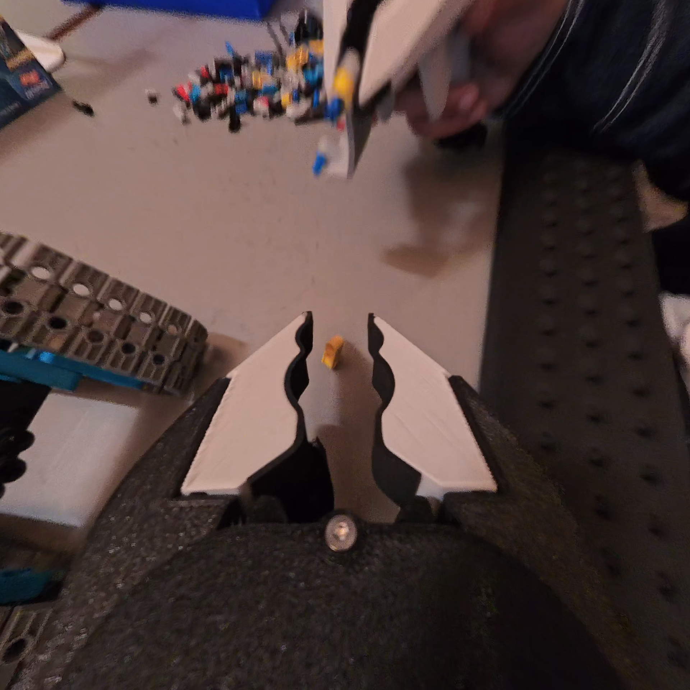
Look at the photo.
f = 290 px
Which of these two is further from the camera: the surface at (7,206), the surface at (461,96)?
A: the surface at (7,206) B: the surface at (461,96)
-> A
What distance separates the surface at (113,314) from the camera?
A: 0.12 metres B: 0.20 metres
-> A
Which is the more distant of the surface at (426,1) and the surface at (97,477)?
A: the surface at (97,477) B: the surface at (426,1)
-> A
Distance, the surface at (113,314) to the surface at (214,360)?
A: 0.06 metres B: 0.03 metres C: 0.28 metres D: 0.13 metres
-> A
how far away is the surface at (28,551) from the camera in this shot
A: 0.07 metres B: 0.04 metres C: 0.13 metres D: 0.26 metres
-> C
